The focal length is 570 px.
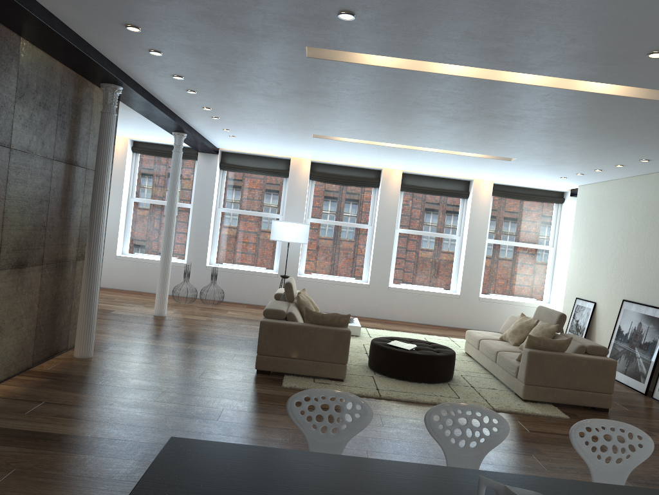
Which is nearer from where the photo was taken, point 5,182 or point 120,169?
point 5,182

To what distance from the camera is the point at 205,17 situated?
3.94 m

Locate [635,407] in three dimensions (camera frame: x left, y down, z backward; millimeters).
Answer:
(-3588, 1875, -6691)

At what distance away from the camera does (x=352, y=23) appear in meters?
3.73

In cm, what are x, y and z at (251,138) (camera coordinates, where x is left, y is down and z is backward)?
(129, -178, -939)

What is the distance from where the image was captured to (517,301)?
11.5m

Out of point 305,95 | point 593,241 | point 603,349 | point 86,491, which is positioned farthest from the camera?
point 593,241

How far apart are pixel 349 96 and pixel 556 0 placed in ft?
9.35

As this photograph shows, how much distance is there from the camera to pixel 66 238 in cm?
590

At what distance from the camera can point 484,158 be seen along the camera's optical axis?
865 cm

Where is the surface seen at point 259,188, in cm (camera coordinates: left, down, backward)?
(145, -121, -1172)

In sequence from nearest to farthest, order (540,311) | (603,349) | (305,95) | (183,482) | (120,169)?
(183,482) → (305,95) → (603,349) → (540,311) → (120,169)

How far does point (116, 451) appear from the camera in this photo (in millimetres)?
3834

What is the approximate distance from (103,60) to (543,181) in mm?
7945

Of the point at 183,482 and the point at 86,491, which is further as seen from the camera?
the point at 86,491

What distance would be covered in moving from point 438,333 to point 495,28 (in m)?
7.65

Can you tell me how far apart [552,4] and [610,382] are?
4.63 m

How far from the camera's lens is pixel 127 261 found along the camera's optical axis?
11348mm

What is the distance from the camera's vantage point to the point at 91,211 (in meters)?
6.02

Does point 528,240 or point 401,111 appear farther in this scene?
point 528,240

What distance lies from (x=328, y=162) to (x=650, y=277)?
19.9ft

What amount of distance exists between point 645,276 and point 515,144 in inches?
112

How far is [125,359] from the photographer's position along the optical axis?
20.3 feet
